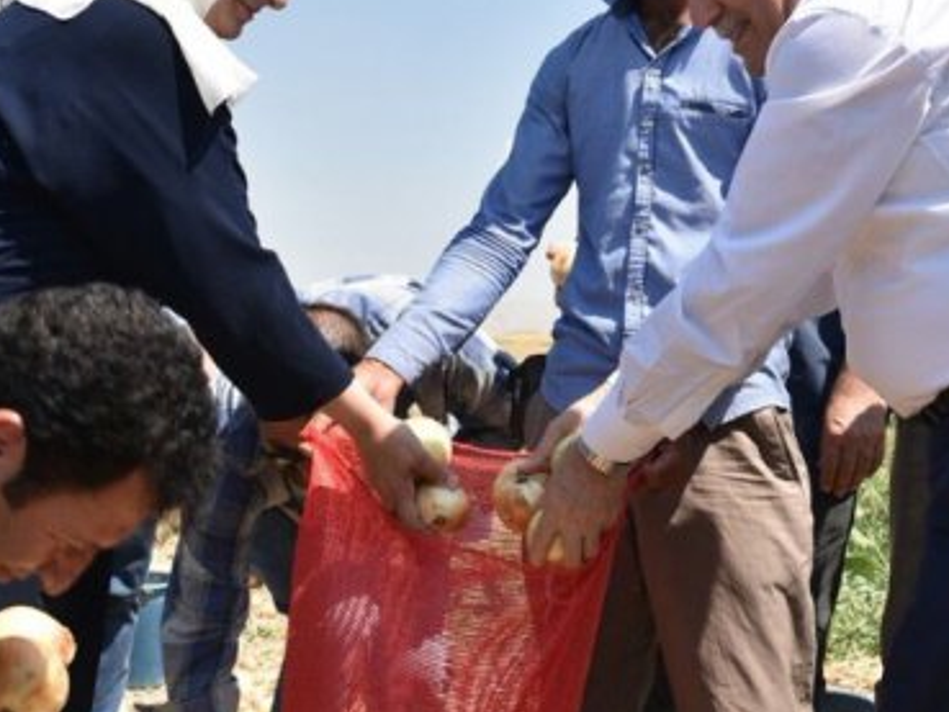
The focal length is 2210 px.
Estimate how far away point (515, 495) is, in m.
3.59
